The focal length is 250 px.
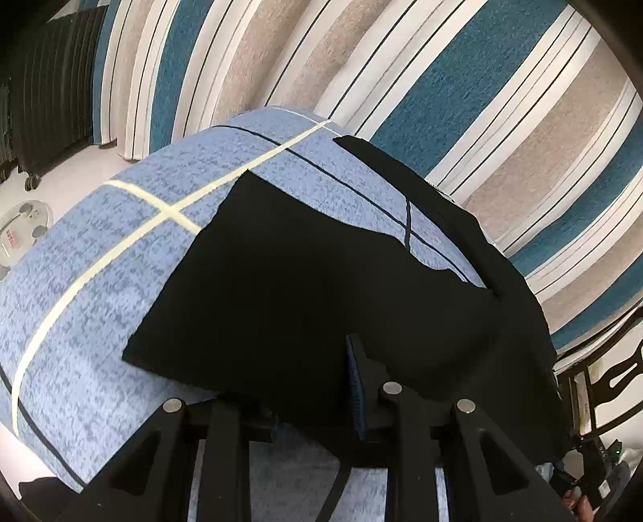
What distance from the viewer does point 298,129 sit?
0.314 m

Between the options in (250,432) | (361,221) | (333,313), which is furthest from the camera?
(361,221)

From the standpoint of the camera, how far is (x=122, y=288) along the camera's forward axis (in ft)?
0.335

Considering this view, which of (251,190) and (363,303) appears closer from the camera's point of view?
(363,303)

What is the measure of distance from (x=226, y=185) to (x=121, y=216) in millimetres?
87

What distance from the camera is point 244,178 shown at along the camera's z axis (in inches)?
7.21

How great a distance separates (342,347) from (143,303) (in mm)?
106

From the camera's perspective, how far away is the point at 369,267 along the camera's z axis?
0.174 m

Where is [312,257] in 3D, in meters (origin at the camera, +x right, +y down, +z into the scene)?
(-0.003, -0.012, 0.155)

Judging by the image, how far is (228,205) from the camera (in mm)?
157

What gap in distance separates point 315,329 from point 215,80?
23.58 inches

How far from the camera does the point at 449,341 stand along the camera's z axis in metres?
0.174

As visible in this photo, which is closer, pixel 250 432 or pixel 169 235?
pixel 250 432

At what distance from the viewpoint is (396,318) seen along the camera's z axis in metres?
0.160

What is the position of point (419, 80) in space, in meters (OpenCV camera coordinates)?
(0.195, -0.373, 0.332)

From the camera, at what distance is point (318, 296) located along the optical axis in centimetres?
13.8

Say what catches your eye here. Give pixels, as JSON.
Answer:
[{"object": "bathroom scale", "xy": [24, 229]}, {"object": "dark wheeled case", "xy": [44, 92]}]

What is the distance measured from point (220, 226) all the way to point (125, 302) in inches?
2.86
